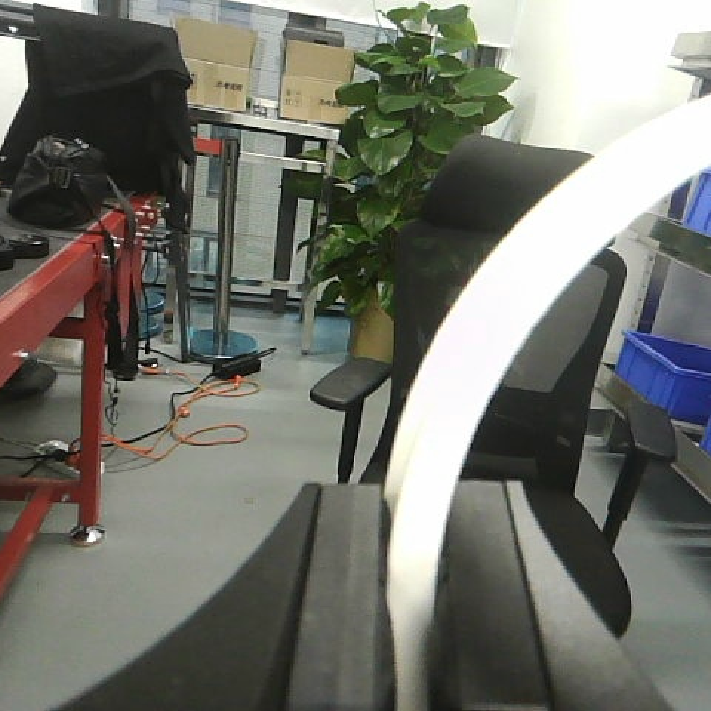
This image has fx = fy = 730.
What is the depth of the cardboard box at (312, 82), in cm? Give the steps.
Physical size: about 20.0 cm
Endpoints: (283, 79), (338, 85)
Apparent size = sqrt((338 - 283)^2 + (85 - 79)^2) = 55 px
Depth = focal length * physical size / apparent size = 730 * 20.0 / 55 = 265.5 cm
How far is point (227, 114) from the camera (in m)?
2.730
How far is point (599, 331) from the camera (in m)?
1.549
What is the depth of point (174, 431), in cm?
232.7
